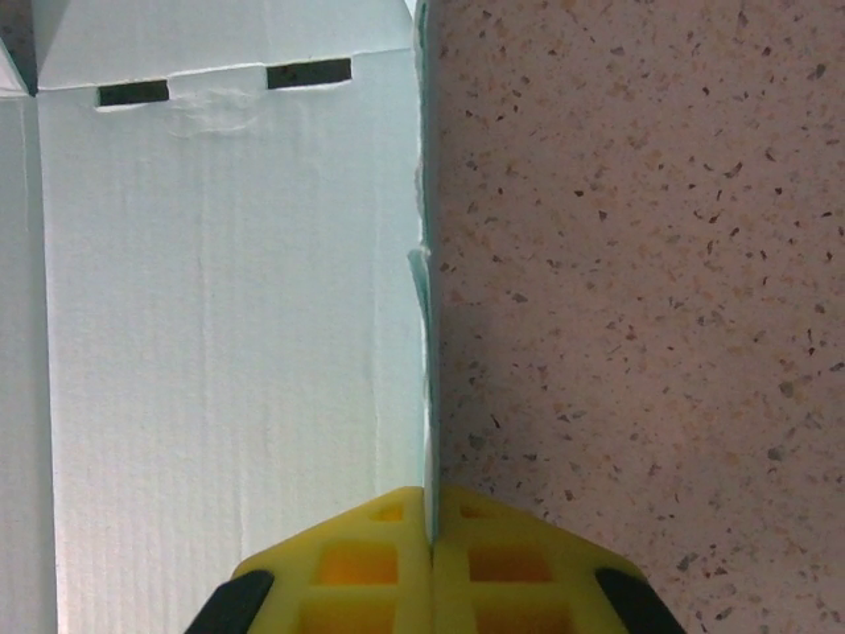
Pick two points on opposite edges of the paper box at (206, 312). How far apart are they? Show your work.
Real span ≈ 9.8 cm
Opposite edges: (49, 317), (428, 307)
Apparent span = √((428 - 49)² + (317 - 307)²) = 379 px
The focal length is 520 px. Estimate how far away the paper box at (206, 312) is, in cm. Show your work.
Distance = focal length · real span / apparent span = 520 · 9.8 / 379 = 13.4 cm
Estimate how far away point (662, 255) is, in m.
0.136
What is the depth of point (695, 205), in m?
0.136
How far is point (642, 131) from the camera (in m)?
0.137
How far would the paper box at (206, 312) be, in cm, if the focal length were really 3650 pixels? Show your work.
Distance = focal length · real span / apparent span = 3650 · 9.8 / 379 = 94.4 cm
